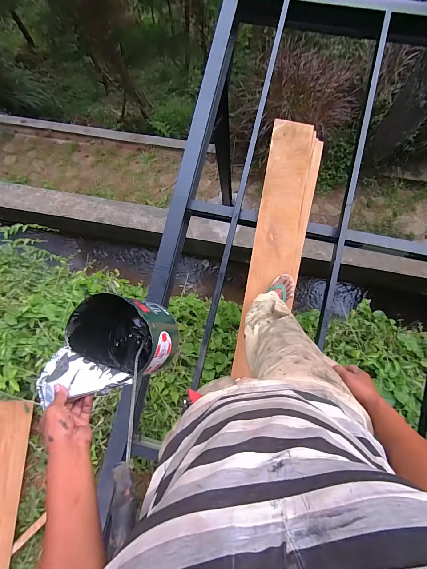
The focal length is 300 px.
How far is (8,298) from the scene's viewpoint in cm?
187.2

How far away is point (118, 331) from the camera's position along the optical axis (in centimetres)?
79.6

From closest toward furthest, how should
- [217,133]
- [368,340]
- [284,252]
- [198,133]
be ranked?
[284,252]
[198,133]
[368,340]
[217,133]

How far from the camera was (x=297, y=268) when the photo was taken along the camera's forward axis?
137.6 centimetres

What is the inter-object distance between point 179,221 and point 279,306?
70.5 cm

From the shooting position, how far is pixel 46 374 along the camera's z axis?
1.896 feet

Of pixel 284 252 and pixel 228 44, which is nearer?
pixel 284 252

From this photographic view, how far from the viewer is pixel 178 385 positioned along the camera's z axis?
163.6cm

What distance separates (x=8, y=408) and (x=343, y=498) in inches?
72.71

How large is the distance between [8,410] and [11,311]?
54.9cm

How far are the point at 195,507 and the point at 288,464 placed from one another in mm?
86

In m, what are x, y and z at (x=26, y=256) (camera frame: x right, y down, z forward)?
(-1.516, -0.225, 2.393)

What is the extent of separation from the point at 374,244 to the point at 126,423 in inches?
57.24

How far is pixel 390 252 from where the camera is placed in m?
1.465

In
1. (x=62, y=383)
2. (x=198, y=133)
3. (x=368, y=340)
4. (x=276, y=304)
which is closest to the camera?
(x=62, y=383)

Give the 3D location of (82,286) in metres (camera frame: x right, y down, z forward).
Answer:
(-0.885, 0.013, 1.987)

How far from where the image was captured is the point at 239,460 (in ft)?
0.908

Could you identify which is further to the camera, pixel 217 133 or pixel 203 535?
pixel 217 133

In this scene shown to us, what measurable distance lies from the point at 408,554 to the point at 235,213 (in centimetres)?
132.9

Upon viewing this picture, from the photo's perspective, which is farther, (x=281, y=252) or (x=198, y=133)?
(x=198, y=133)

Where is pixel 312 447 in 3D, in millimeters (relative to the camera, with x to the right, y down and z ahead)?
(98, 162, 292)

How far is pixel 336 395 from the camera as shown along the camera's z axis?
0.536 metres

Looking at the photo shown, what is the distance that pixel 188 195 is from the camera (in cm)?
147.6
